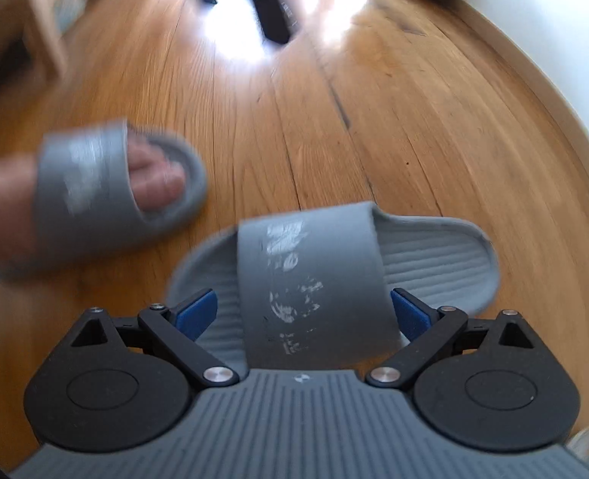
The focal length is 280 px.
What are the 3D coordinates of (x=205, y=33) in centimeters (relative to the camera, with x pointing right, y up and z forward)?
(-13.2, 29.5, 30.8)

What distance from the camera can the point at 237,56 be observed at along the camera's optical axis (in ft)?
0.918

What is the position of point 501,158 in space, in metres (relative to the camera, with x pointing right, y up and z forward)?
(0.230, 0.086, 0.238)

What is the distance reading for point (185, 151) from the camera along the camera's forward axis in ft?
0.671

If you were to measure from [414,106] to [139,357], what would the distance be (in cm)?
31.0

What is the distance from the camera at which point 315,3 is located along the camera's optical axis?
0.367 metres

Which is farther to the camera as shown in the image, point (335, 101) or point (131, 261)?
point (335, 101)

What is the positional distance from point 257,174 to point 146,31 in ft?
1.244

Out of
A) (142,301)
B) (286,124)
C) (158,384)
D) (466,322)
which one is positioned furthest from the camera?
(286,124)

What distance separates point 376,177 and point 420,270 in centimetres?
9.1

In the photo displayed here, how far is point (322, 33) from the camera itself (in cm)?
31.3

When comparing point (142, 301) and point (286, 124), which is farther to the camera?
point (286, 124)

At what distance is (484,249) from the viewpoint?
0.159 m

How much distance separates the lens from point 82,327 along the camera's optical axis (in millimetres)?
68

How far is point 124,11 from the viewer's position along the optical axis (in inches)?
14.75

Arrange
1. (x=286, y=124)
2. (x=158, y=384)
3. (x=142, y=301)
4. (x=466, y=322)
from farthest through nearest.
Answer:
(x=286, y=124) → (x=142, y=301) → (x=466, y=322) → (x=158, y=384)

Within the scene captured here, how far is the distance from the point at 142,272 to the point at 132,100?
0.203 m

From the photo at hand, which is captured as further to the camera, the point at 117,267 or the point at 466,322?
the point at 117,267

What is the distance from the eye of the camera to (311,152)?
220 millimetres

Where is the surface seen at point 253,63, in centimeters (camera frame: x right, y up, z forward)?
(-4.9, 20.1, 27.3)

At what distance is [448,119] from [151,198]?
0.299 m

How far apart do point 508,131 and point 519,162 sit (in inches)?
2.08

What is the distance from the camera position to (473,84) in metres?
0.297
